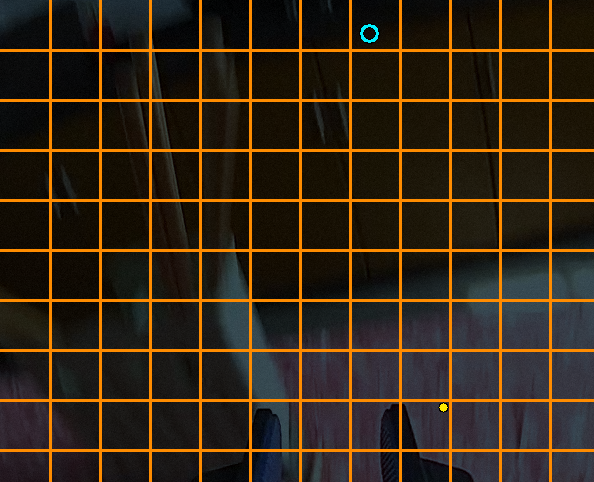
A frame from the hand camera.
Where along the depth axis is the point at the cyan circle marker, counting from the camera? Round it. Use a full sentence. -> Seen from the camera, the point at the cyan circle marker lies at a depth of 1.2 m.
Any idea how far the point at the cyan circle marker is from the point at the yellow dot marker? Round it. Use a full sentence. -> Measured in 3D, the distance from the point at the cyan circle marker to the point at the yellow dot marker is 1.1 m.
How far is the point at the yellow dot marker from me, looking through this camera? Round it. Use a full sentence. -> The point at the yellow dot marker appears at a camera distance of 0.3 m.
